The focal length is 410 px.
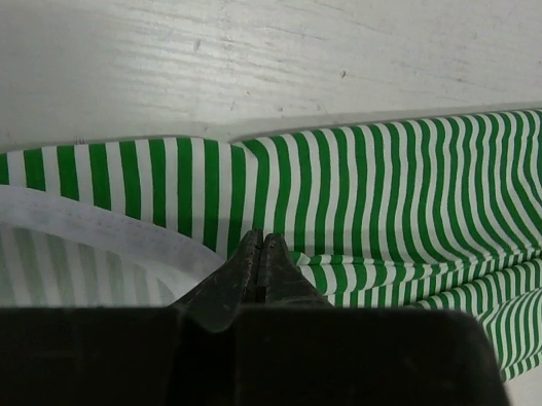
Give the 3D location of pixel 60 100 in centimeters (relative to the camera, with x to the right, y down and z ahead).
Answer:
(-7.2, -3.5, 13.9)

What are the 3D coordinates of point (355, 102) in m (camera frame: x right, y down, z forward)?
(0.039, -0.047, 0.186)

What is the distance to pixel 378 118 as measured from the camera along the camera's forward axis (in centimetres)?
19.4

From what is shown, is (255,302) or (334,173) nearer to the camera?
(255,302)

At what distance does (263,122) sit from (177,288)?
79 millimetres

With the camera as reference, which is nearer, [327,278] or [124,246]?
[124,246]

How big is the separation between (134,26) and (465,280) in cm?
23.7

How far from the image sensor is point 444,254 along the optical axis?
0.782 feet

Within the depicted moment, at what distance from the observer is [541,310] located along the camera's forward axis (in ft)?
0.975

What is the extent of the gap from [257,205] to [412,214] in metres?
0.096

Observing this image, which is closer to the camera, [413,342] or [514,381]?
[413,342]

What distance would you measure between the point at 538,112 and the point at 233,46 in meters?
0.195

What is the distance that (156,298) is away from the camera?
0.172m

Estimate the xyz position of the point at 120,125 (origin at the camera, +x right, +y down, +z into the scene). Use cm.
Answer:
(-5.5, -2.8, 14.9)

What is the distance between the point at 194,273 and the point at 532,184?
0.226 meters

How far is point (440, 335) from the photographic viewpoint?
3.3cm

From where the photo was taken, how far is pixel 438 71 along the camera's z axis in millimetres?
200

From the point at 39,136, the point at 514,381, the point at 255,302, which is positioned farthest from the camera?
the point at 514,381

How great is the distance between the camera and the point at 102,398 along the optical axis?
1.20 inches

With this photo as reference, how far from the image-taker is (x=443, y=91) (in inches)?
8.09

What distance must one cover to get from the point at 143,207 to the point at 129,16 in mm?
68

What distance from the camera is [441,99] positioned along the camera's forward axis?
0.677 ft

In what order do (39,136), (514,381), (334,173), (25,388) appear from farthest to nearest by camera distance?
(514,381) → (334,173) → (39,136) → (25,388)
